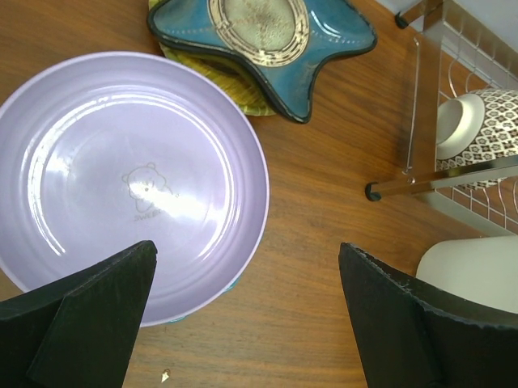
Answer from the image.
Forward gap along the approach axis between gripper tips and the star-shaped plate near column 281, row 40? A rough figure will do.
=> 9 in from the fingertips.
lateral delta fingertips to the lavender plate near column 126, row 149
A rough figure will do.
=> Just about 4 in left.
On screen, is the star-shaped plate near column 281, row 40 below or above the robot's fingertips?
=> The star-shaped plate near column 281, row 40 appears above the robot's fingertips in the image.
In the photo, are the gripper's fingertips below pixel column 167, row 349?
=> No.
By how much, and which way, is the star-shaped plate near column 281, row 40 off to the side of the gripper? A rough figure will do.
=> Close to 1 in right.
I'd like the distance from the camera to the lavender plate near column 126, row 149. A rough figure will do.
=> Roughly 10 in from the viewpoint.
